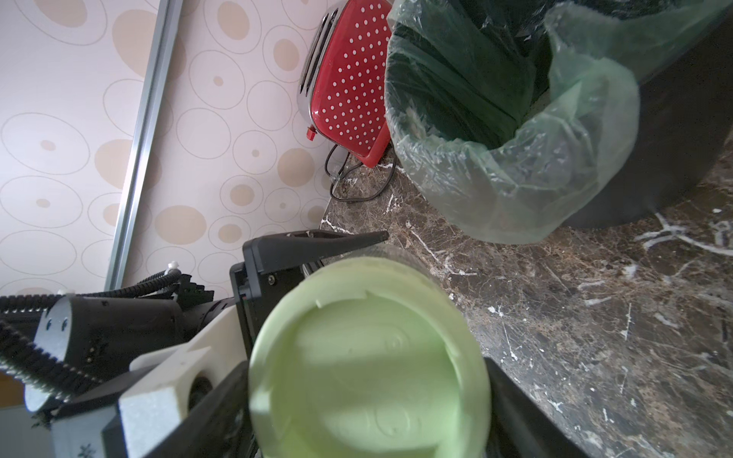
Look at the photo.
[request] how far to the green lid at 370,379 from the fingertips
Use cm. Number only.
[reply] 1.8
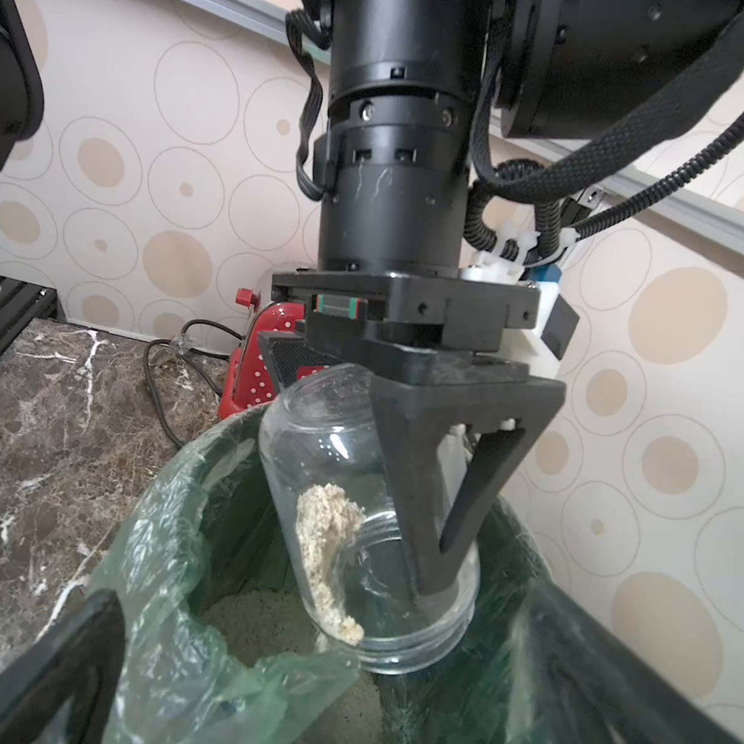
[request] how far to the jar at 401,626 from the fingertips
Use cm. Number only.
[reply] 8.7
